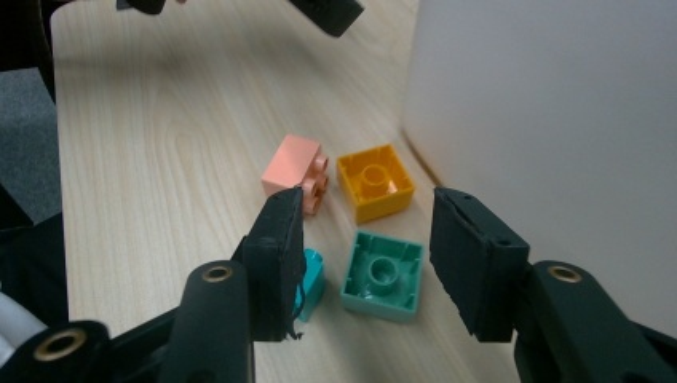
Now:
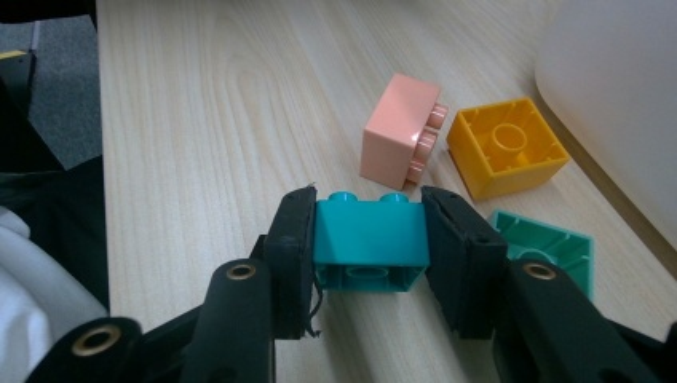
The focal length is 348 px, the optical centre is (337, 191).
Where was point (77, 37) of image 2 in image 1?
[37, 90]
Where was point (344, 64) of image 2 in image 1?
[262, 123]
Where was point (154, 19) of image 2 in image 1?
[105, 94]
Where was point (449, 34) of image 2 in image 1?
[346, 92]
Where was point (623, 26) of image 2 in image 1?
[433, 96]
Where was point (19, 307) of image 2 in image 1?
out of view
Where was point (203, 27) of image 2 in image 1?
[147, 99]
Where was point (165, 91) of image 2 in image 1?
[115, 155]
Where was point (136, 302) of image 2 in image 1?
hidden
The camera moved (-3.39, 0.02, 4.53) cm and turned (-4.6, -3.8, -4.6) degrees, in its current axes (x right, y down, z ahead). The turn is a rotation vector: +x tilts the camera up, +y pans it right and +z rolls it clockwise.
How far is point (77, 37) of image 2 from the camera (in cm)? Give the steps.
Same point in image 1: (37, 90)
Lens distortion: small
With the camera's turn undone = (37, 90) rotated by (4.6, 3.8, 4.6) degrees = (77, 43)
Parallax in y = 43 - 37 = 6 px, too small to triangulate
Depth by eye ≈ 115.7 cm
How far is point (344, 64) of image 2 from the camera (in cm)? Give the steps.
Same point in image 1: (262, 123)
Lens distortion: small
With the camera's turn undone = (262, 123) rotated by (4.6, 3.8, 4.6) degrees = (291, 89)
Parallax in x = 291 - 344 = -53 px
Pixels from centre = 291 - 337 = -46 px
Depth = (focal length · move right - pixels from centre · move ahead) / parallax = (348 · (-3.39) - (-46) · 4.53) / (-53) = (-1179.72 - (-208.38)) / (-53) = -971.34 / (-53) = 18.3 cm
